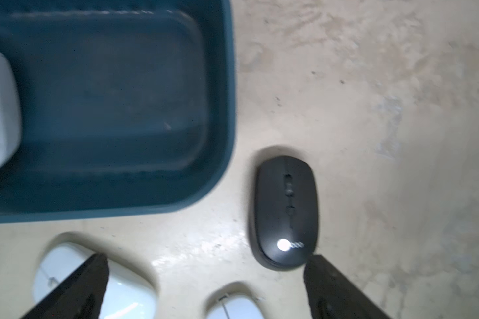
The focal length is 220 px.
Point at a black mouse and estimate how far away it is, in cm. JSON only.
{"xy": [283, 216], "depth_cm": 18.5}
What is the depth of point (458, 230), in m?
0.224
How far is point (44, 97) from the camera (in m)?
0.186
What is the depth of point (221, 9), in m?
0.132
